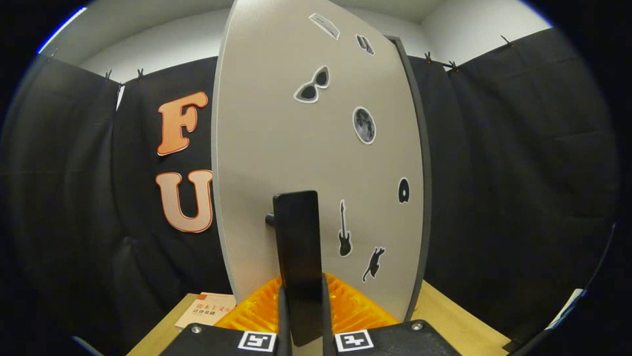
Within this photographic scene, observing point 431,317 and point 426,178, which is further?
point 431,317

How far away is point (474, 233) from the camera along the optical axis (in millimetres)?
909

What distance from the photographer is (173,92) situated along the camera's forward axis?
0.83 metres

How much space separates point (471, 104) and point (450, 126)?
0.761 feet

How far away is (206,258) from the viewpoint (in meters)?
0.80

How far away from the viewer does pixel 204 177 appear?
81.2 cm

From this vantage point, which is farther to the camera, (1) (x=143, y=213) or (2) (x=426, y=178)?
(1) (x=143, y=213)

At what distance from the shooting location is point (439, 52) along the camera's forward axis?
3.465ft

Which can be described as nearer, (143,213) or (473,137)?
(143,213)

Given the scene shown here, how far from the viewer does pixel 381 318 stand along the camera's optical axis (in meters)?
0.08

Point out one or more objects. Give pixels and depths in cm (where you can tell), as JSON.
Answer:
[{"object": "round moon", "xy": [364, 125]}, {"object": "wooden bench", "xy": [457, 322]}, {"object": "shoe cabinet door", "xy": [300, 158]}, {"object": "booklet", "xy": [205, 310], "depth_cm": 48.1}, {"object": "cat", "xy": [373, 264]}, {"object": "guitar", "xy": [343, 232]}]

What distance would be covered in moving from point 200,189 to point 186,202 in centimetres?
9.9

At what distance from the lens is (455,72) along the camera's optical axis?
0.97 m

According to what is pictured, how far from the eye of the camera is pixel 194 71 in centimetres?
84.8

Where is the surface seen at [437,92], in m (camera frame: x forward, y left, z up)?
(0.990, -0.691, 0.559)

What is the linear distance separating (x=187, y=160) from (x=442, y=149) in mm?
1212

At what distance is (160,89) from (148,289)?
1.19 meters

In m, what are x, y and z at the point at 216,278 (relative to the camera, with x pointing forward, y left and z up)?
(0.804, 0.447, -0.522)
